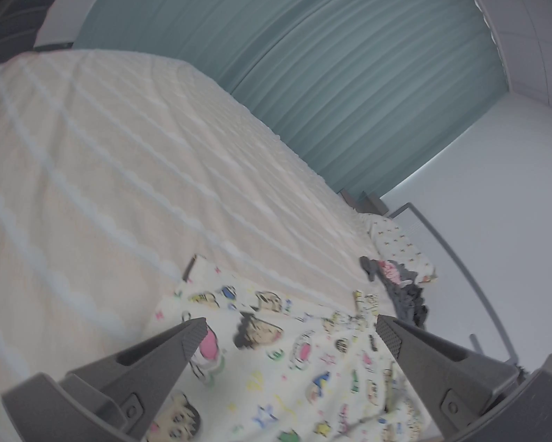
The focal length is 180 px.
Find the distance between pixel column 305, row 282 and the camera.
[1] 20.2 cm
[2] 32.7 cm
[2] 32.7 cm
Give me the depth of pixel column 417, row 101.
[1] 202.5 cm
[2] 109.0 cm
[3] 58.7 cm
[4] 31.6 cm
[2] 109.0 cm
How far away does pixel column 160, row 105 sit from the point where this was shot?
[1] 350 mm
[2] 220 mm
[1] 350 mm
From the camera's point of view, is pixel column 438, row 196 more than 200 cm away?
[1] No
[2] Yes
[1] No
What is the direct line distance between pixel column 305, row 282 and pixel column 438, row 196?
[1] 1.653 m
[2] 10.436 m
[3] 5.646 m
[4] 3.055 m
[1] 1.653 m
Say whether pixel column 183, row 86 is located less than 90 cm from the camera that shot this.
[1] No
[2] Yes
[2] Yes
